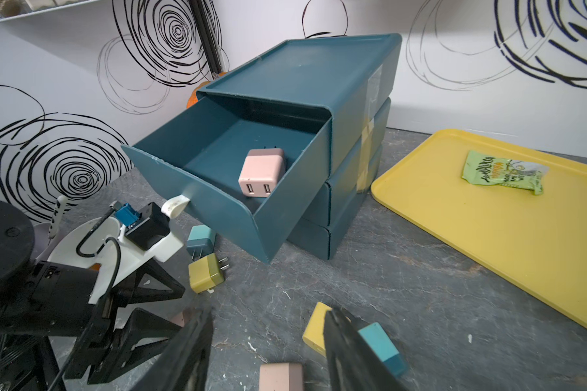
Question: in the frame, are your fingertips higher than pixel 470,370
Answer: Yes.

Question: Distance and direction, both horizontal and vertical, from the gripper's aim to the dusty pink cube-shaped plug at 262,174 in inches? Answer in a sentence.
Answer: I'd say 0.3 inches left and 0.4 inches up.

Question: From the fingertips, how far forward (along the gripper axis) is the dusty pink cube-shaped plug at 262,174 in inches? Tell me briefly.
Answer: 5.3 inches more.

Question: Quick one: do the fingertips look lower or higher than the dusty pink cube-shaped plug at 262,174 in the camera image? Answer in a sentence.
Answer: In the camera image, the fingertips appear lower than the dusty pink cube-shaped plug at 262,174.

